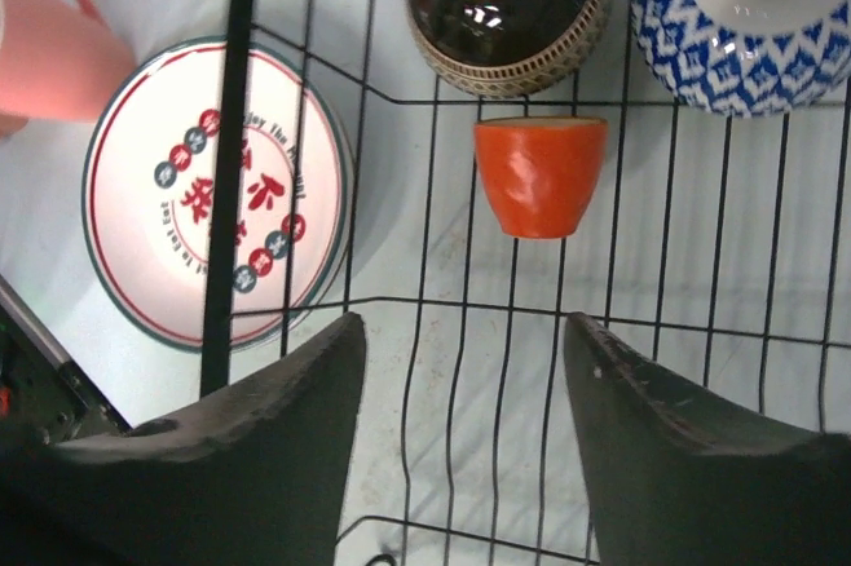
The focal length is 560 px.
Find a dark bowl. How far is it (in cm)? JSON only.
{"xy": [507, 3], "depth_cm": 25.2}
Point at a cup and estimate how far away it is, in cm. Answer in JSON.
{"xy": [538, 153], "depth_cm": 24.2}
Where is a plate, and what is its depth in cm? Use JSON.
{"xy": [153, 140], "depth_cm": 37.7}
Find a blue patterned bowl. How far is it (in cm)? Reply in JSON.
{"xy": [759, 17], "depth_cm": 23.2}
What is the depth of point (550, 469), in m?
0.320
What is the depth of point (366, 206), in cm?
35.7
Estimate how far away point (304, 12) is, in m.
0.369
